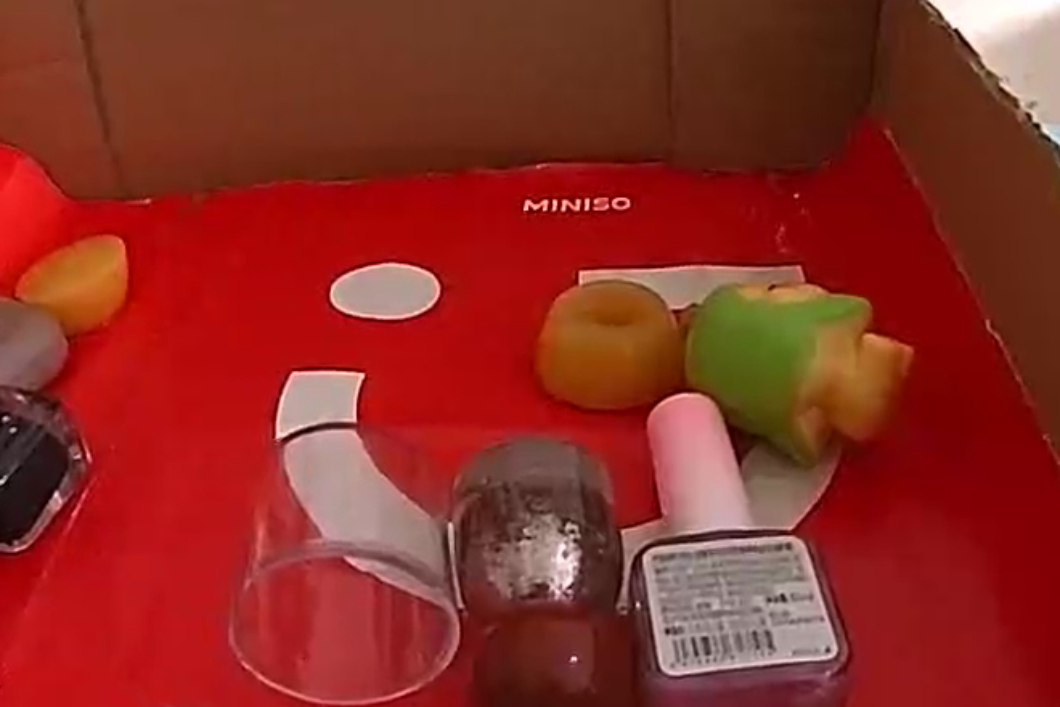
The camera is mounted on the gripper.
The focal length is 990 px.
Question: With the camera turning leftward, would whatever is at the centre of the current view leave the shot later or earlier than the green toy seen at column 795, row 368?
Answer: later

Question: Is the green toy's pixel x-coordinate less than half the image width?
Answer: no

